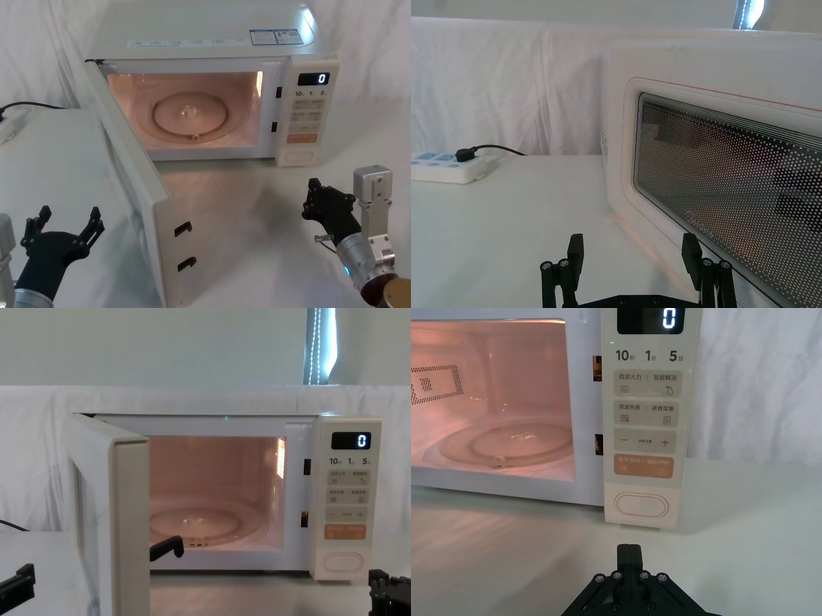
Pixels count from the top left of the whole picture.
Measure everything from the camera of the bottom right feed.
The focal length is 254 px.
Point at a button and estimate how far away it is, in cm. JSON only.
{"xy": [643, 505], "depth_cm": 26.9}
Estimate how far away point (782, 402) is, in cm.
49.0
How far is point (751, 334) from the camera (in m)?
0.455
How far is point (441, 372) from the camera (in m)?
0.443
